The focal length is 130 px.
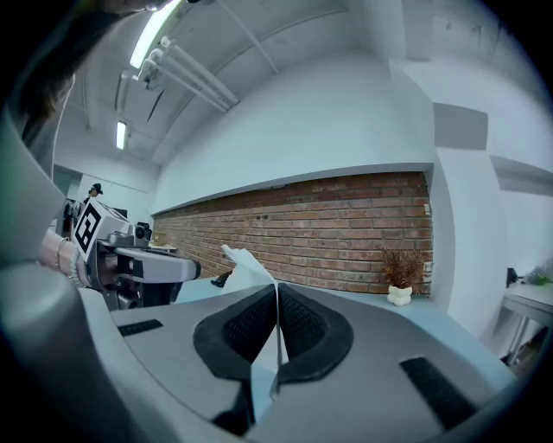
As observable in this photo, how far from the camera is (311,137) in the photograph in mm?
755

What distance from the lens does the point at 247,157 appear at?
1.03 m

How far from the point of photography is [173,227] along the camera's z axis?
6.769 ft

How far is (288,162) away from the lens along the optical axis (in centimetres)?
81.3

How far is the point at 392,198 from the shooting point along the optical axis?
58.8 cm

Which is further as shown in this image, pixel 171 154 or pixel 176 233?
pixel 171 154

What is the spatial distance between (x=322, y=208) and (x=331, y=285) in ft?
1.53

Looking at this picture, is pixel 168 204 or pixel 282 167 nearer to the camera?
pixel 282 167

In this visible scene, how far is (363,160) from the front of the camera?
58.1cm

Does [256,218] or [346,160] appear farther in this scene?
[256,218]

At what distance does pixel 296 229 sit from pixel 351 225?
34.0 cm

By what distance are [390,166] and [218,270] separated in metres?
1.57

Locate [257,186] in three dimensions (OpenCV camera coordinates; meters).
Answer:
(-0.158, -0.263, 0.975)

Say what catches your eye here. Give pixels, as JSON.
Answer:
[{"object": "tissue", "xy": [244, 264]}]

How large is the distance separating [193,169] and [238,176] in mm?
1140

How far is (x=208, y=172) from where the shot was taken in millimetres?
1338

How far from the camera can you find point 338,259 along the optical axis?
695 mm

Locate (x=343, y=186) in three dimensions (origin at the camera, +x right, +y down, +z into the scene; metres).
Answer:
(0.400, -0.212, 0.743)
